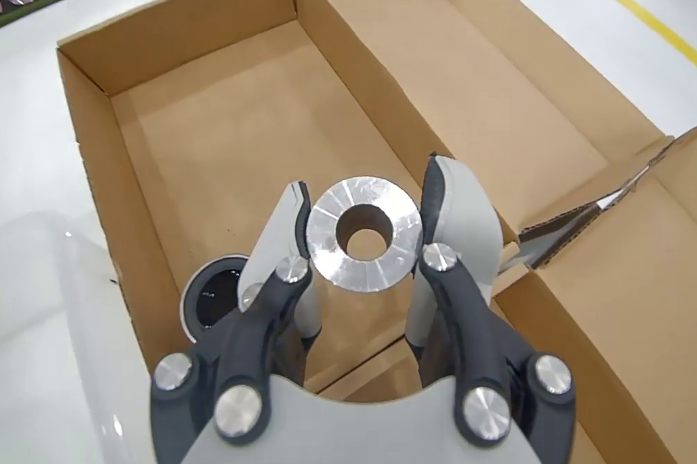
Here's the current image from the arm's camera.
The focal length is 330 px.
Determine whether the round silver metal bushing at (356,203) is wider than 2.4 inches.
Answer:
No.
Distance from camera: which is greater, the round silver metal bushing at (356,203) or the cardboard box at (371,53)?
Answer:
cardboard box
